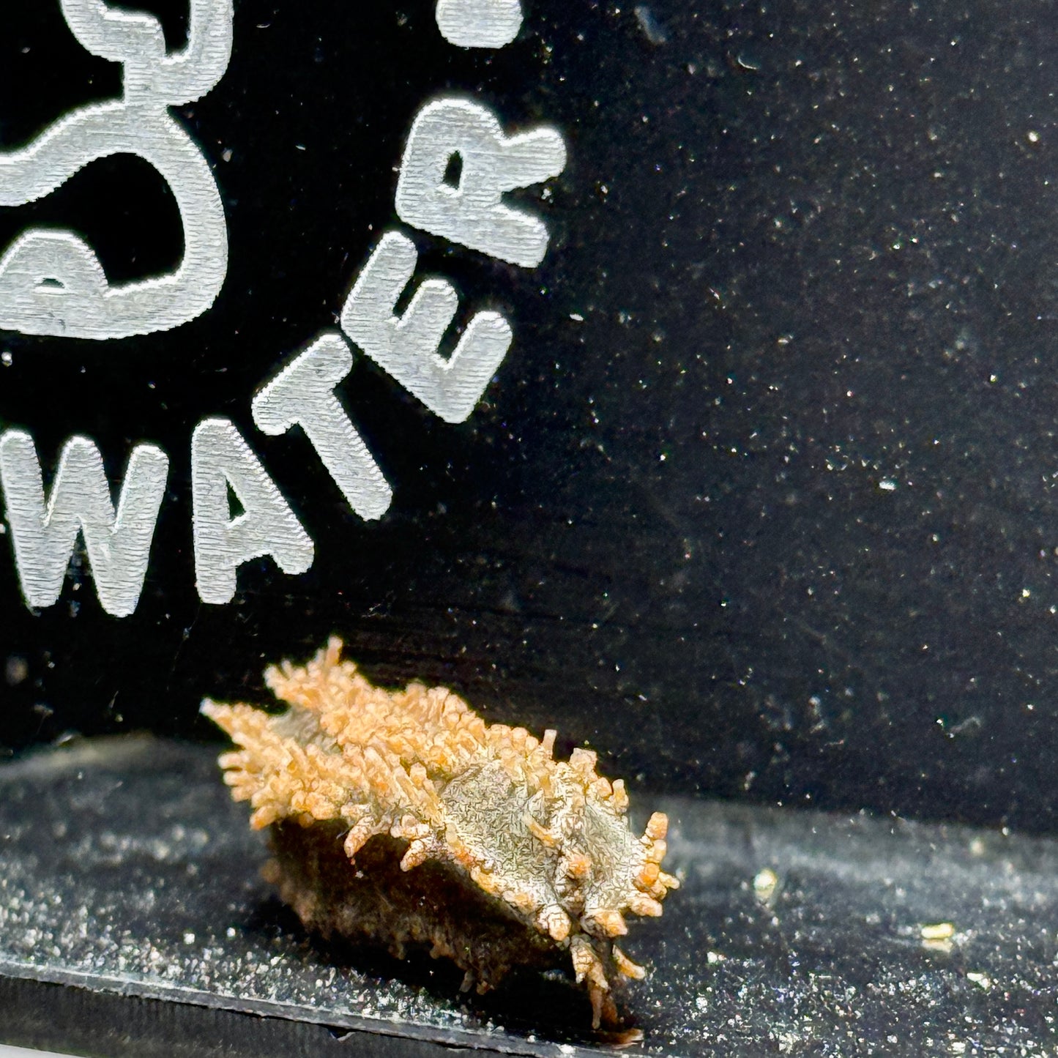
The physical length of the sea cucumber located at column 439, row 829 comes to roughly 1.0 inches.
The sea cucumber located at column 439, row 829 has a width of 0.5 inches.
